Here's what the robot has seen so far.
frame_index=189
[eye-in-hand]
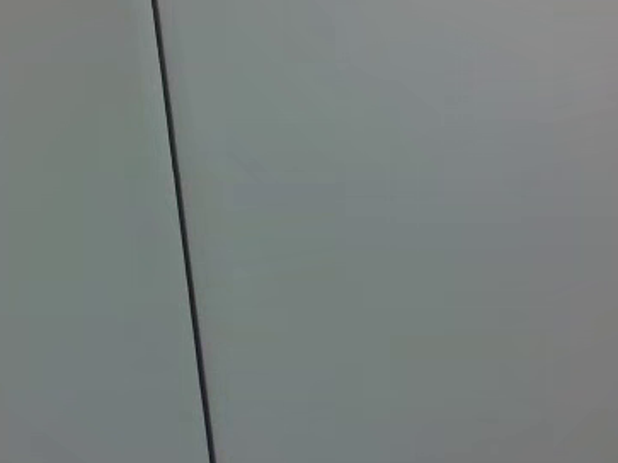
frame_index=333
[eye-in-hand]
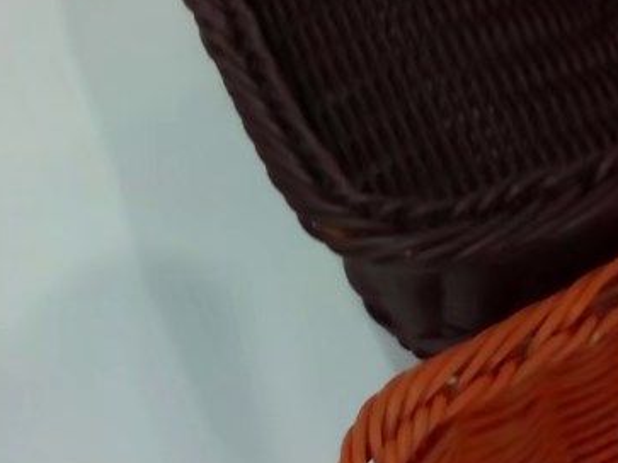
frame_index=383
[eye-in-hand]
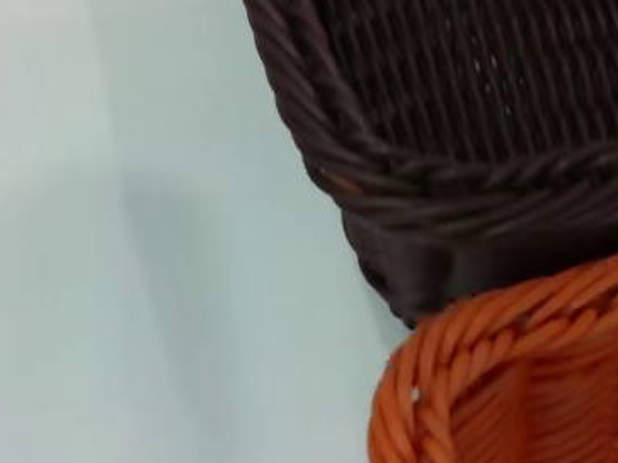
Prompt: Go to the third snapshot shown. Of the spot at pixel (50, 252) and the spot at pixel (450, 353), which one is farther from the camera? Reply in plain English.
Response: The spot at pixel (50, 252), by depth.

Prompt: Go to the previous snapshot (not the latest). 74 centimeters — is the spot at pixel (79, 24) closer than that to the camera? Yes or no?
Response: yes

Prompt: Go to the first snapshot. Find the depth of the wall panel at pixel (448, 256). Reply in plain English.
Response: It's about 57.8 centimeters away.

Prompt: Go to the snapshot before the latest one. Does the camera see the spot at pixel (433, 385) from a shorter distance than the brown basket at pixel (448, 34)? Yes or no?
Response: yes

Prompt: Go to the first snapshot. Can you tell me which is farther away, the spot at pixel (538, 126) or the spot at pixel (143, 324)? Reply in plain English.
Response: My answer is the spot at pixel (538, 126).

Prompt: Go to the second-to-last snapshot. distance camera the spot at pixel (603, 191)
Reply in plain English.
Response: Roughly 24.8 centimeters from the viewpoint.

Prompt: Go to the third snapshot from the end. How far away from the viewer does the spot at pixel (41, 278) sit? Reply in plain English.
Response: 52.9 centimeters.

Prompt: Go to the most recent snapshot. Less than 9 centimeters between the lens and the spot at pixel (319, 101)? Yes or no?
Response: no

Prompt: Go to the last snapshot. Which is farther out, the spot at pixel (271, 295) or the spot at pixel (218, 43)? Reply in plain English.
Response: The spot at pixel (218, 43) is more distant.

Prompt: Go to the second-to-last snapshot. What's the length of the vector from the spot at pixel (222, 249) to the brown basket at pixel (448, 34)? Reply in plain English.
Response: roughly 12.4 centimeters

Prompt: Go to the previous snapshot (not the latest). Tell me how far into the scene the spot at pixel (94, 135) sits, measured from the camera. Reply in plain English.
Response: That's 40.5 centimeters.

